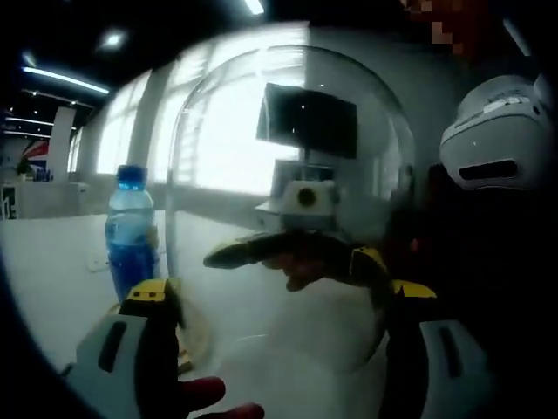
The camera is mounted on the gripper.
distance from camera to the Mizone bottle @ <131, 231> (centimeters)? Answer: It's 13.8 centimeters away.
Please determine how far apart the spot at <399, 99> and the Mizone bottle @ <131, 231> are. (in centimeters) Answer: Just about 156.0 centimeters.
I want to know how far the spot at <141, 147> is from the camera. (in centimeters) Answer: Approximately 184.3 centimeters.
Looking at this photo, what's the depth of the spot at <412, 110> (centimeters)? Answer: The spot at <412, 110> sits about 98.1 centimeters away.
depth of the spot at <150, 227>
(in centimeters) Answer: Approximately 16.0 centimeters.
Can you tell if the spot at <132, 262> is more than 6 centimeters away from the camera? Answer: yes
